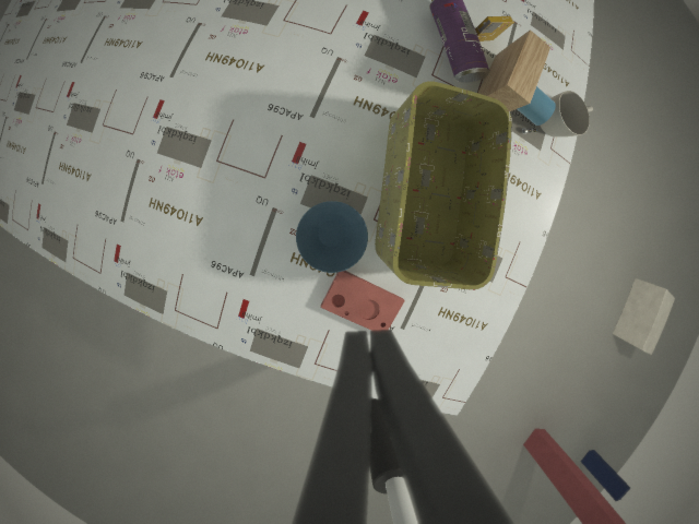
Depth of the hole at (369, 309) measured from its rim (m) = 0.004
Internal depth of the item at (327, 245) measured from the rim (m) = 0.043
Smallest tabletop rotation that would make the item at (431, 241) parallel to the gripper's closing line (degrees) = 82
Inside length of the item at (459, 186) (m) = 0.205
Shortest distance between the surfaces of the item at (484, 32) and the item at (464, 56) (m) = 0.006
